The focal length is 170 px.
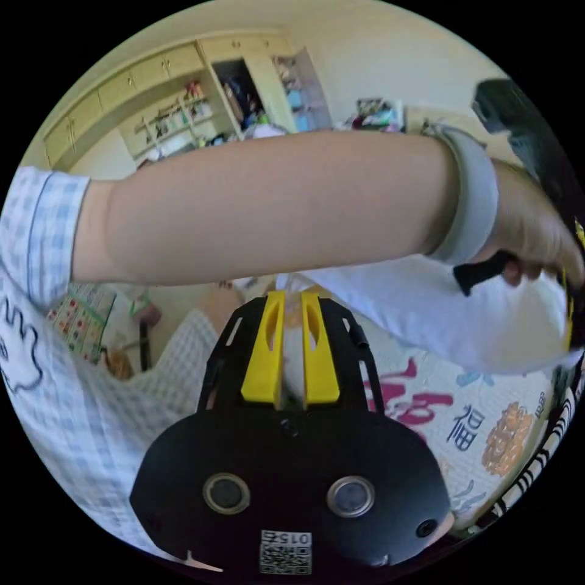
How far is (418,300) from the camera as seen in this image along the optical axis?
13.64 inches

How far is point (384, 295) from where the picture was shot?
14.83 inches
